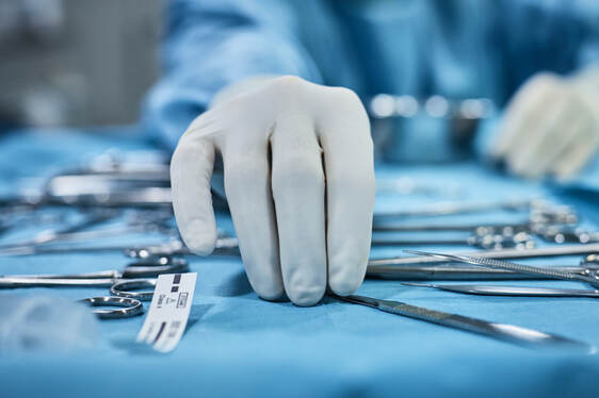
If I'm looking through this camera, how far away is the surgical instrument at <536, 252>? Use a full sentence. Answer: The distance between the camera and the surgical instrument at <536, 252> comes out to 0.426 m.
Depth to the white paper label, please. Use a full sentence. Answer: Relative to the camera, the white paper label sits at a depth of 0.343 m.
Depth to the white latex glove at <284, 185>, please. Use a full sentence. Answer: The camera is separated from the white latex glove at <284, 185> by 0.357 m.
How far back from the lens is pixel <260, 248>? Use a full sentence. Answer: In camera coordinates, pixel <260, 248> has a depth of 0.362 m.
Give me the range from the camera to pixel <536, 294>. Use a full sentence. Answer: As far as I can tell, pixel <536, 294> is 0.366 m from the camera.
